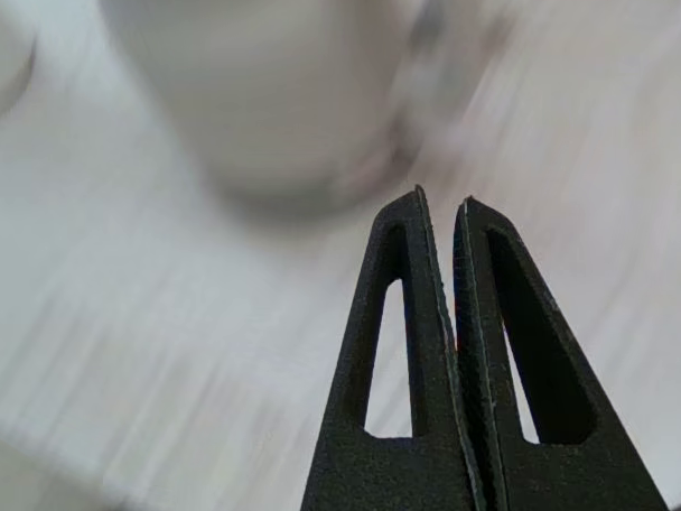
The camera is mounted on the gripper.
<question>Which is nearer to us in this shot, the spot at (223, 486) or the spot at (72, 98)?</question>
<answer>spot at (223, 486)</answer>
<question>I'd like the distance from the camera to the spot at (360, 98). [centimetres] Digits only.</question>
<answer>34.4</answer>
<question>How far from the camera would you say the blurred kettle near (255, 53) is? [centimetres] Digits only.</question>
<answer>30.3</answer>
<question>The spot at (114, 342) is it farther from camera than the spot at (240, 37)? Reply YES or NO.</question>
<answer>YES</answer>
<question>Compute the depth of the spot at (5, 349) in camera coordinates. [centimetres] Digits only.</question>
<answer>43.3</answer>
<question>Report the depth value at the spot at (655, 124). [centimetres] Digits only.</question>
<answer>40.0</answer>
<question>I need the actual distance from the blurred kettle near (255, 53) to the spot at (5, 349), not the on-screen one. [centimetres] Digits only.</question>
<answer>24.8</answer>
